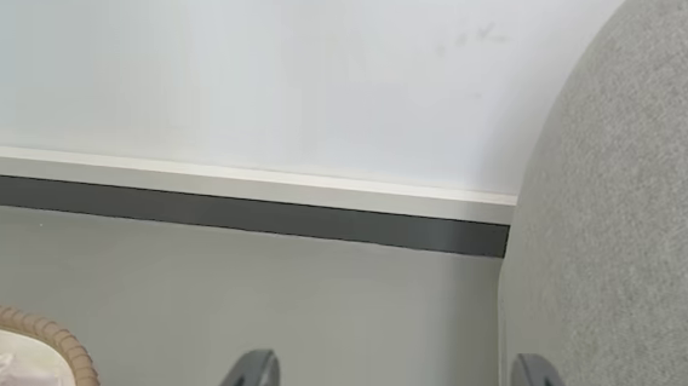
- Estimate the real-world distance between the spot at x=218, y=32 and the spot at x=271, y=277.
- Approximately 206 mm.
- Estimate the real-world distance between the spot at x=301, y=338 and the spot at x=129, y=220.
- Approximately 227 mm.
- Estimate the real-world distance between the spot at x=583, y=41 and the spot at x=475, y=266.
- Approximately 219 mm.
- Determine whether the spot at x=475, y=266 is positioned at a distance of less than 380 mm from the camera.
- No.
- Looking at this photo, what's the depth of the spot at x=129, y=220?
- Approximately 610 mm.
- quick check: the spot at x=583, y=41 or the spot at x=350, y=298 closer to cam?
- The spot at x=583, y=41.
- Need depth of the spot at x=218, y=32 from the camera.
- Approximately 498 mm.
